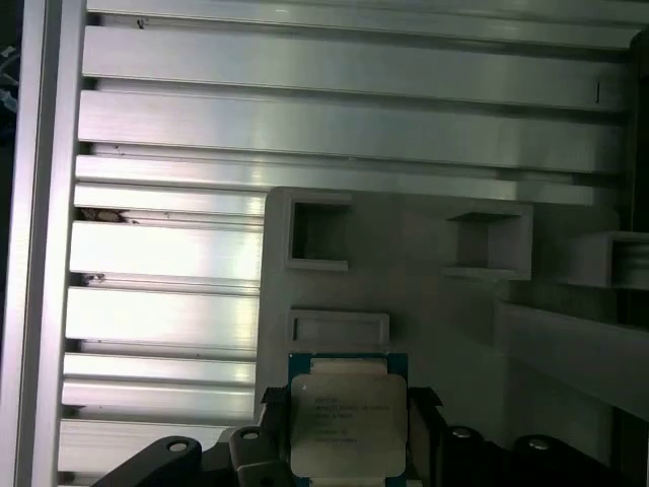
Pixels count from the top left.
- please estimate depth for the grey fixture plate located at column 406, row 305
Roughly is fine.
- The camera is separated from the grey fixture plate located at column 406, row 305 by 24 centimetres.
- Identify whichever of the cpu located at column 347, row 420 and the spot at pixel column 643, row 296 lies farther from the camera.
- Of the cpu located at column 347, row 420 and the spot at pixel column 643, row 296, the one farther from the camera is the spot at pixel column 643, row 296.
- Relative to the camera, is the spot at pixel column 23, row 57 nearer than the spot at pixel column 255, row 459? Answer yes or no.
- No.
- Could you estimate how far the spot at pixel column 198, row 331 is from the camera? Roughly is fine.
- The depth of the spot at pixel column 198, row 331 is 24 centimetres.
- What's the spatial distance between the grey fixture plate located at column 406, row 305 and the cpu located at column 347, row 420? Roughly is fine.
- Measured point to point, the grey fixture plate located at column 406, row 305 and the cpu located at column 347, row 420 are 11 centimetres apart.
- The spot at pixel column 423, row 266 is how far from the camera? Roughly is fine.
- The distance between the lens and the spot at pixel column 423, row 266 is 24 centimetres.
